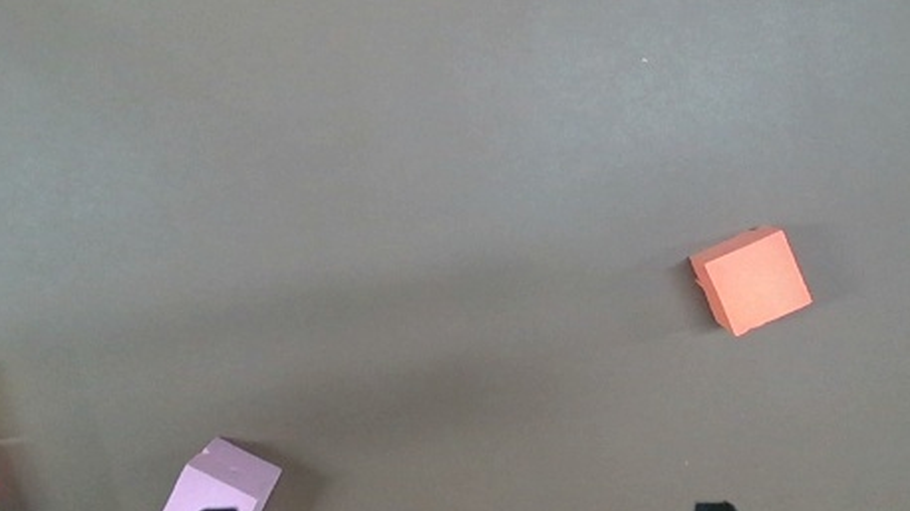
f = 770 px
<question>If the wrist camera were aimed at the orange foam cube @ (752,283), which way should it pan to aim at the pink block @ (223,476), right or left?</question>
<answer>left</answer>
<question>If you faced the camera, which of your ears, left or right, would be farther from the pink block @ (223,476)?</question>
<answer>left</answer>
